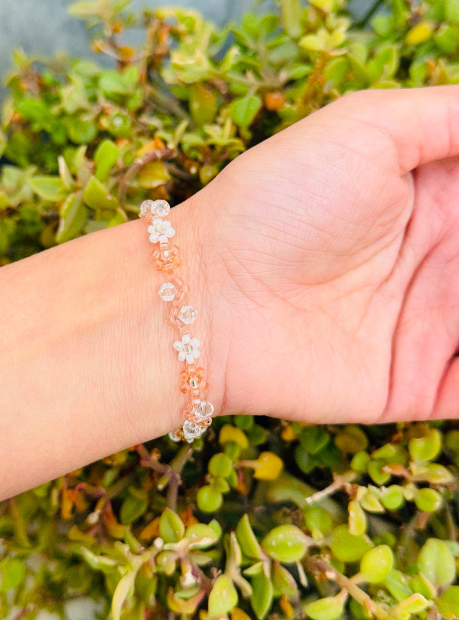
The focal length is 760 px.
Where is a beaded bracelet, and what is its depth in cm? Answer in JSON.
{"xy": [179, 321], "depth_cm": 18.5}
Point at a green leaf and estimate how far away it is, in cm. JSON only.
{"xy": [71, 218], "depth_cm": 18.4}
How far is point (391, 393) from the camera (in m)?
0.199
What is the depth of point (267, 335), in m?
0.193
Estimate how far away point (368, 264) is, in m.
0.207
